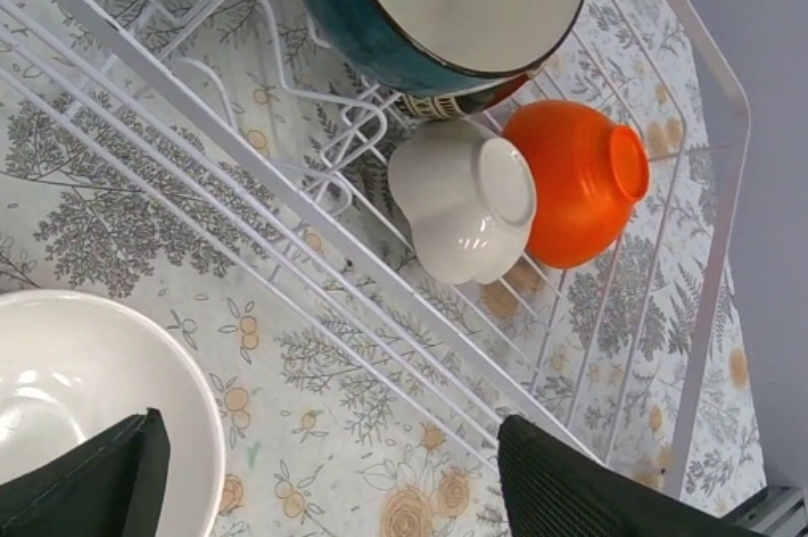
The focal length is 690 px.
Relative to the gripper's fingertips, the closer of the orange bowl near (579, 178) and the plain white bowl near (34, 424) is the plain white bowl.
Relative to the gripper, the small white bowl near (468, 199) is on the right.
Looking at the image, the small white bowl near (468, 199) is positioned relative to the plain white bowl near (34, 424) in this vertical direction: up.
